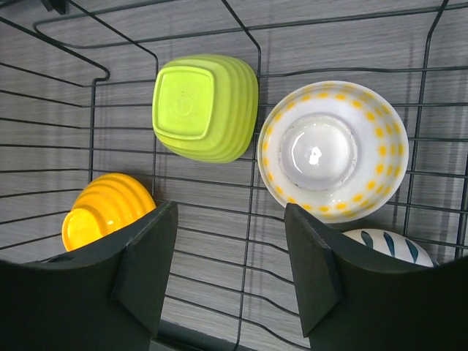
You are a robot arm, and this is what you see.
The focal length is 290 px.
Is it the yellow-dotted cream bowl located at (x=332, y=153) or the lime-green bowl located at (x=205, y=99) that is farther from the gripper's fingertips? lime-green bowl
Is the orange-yellow ribbed bowl located at (x=114, y=200) more than 0.4m distant from the gripper fingertips along a straight line? nope
